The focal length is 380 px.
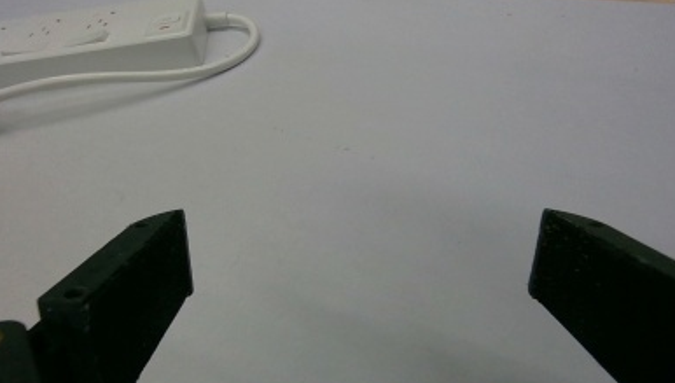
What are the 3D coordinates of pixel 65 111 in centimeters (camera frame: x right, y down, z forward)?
(-18.5, -5.5, 25.1)

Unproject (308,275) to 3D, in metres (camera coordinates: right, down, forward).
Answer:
(-0.012, 0.033, 0.150)

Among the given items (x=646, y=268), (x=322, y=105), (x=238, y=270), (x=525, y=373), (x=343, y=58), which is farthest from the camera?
(x=343, y=58)

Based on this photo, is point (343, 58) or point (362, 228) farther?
point (343, 58)

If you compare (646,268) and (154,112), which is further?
(154,112)

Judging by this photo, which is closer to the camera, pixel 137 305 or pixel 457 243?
pixel 137 305

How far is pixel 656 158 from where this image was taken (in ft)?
0.599

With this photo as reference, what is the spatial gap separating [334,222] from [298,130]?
0.236 feet

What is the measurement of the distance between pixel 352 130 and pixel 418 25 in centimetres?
14.1

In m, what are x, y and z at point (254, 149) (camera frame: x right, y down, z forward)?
(-0.046, -0.023, 0.208)

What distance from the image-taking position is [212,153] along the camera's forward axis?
20.8cm

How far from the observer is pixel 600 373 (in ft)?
0.393

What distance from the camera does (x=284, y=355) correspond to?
0.422 feet

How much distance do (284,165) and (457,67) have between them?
137 mm

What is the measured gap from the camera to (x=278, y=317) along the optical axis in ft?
0.455

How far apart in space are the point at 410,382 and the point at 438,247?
2.16 inches

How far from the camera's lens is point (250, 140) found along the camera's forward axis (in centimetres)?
21.3

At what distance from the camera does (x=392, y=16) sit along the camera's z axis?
315 millimetres

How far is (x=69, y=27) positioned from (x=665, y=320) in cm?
37.8

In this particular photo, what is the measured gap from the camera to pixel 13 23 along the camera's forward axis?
303 mm

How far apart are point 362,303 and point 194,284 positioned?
0.068m

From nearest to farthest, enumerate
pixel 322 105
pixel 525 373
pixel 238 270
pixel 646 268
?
pixel 646 268 < pixel 525 373 < pixel 238 270 < pixel 322 105

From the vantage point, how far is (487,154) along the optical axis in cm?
19.2
